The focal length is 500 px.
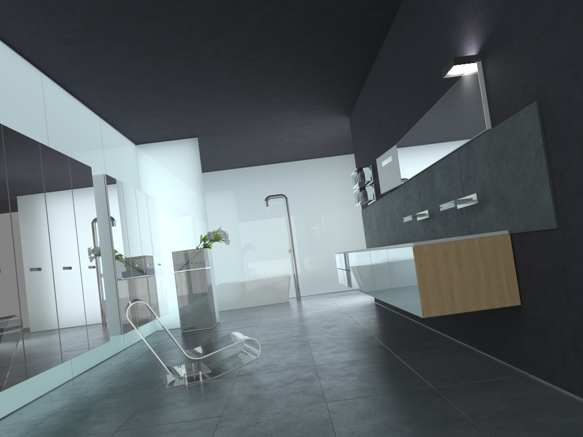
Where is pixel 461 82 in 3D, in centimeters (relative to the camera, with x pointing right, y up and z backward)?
(142, 123, -421)

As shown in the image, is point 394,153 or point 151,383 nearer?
point 151,383

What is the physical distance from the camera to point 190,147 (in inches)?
403

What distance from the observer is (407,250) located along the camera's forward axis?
3877 mm

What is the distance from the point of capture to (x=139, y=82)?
277 inches

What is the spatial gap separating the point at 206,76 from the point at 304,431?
539 cm

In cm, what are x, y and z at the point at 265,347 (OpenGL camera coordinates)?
(-33, -151, -642)

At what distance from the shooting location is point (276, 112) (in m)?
9.30

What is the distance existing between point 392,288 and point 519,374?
1274 millimetres

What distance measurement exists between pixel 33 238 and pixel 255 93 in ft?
14.6

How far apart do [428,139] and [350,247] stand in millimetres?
8860

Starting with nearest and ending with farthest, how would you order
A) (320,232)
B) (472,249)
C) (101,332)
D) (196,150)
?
(472,249) < (101,332) < (196,150) < (320,232)

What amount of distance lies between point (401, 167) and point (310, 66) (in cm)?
207

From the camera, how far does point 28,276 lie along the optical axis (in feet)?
14.8

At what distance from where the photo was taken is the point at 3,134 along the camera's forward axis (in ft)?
14.5

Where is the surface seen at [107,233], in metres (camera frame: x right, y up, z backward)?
(-2.52, -0.05, -6.91)

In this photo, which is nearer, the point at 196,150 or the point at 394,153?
the point at 394,153

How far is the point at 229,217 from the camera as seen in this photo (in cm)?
1402

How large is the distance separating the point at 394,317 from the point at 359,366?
308cm

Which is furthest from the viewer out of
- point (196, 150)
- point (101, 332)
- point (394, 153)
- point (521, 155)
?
point (196, 150)

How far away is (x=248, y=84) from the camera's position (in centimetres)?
766

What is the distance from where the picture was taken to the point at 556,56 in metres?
2.89
